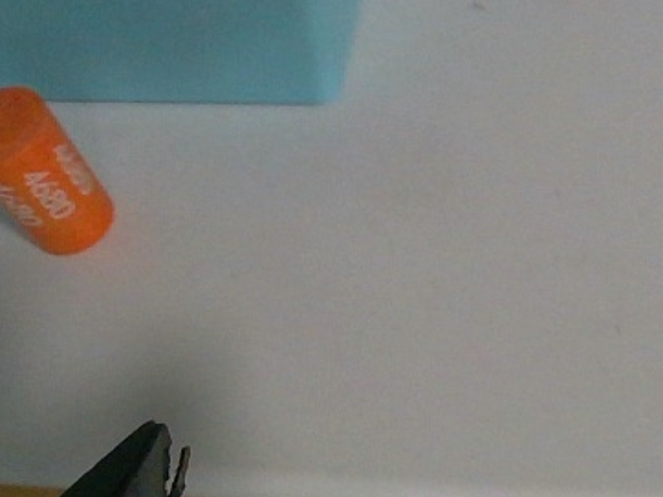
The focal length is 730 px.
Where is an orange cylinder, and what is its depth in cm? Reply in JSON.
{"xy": [6, 136], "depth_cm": 33.0}
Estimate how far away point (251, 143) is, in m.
0.423
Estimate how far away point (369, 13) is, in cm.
47.2
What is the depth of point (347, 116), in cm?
42.8
